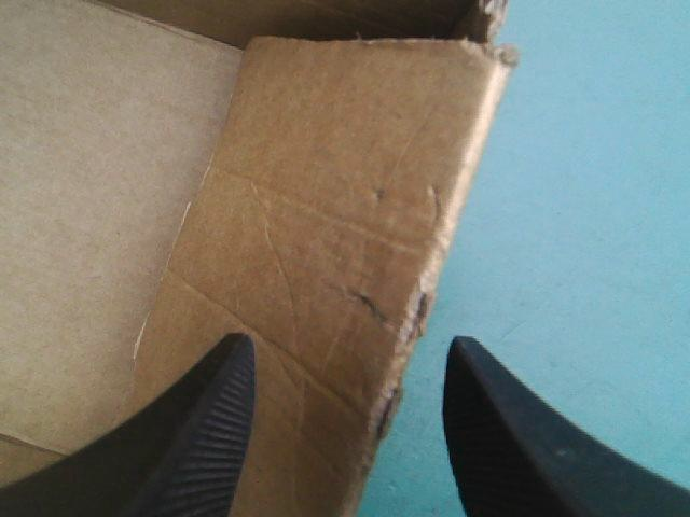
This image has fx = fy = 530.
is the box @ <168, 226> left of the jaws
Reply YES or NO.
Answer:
YES
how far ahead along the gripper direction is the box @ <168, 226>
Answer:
9.7 cm
